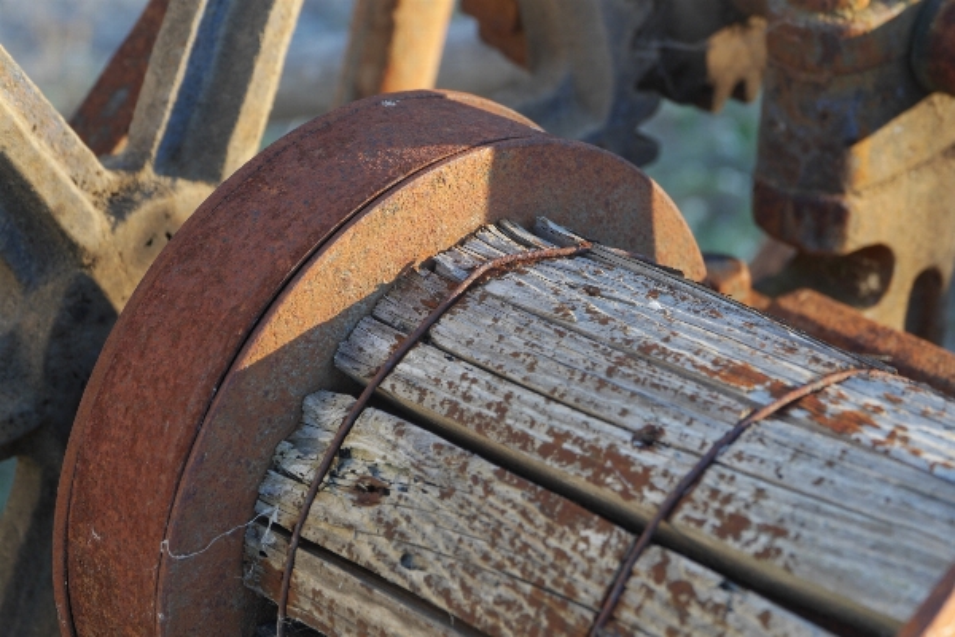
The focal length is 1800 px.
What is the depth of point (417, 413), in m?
0.700
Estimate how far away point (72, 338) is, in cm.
81.7
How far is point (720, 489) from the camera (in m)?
0.639
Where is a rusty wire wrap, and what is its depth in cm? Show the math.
Pixel: (381, 379)
Edge pixels: (276, 634), (584, 242)
Span in pixels = sqrt((584 - 276)^2 + (634 - 242)^2) = 499 px
True span ≈ 20.0 cm
Distance from the camera = focal length * true span / span in pixels = 1800 * 20.0 / 499 = 72.1 cm
